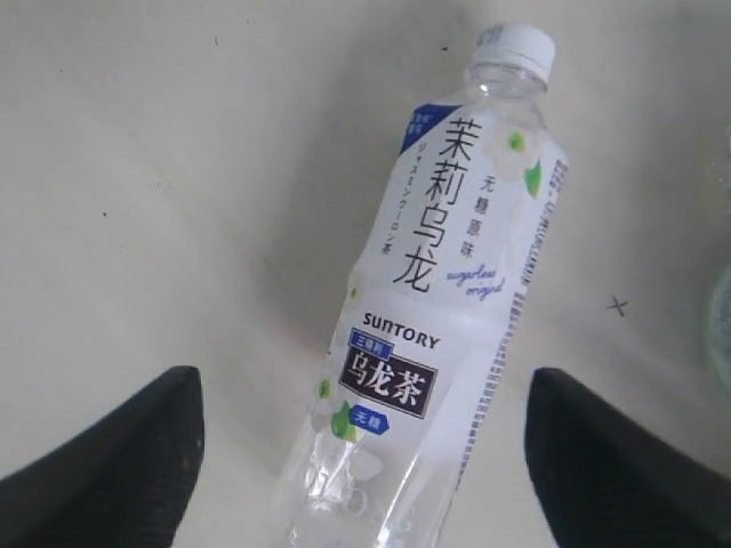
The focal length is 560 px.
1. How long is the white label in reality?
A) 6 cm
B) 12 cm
B) 12 cm
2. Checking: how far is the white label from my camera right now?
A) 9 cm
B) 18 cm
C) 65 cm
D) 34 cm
B) 18 cm
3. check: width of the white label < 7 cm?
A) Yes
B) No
A) Yes
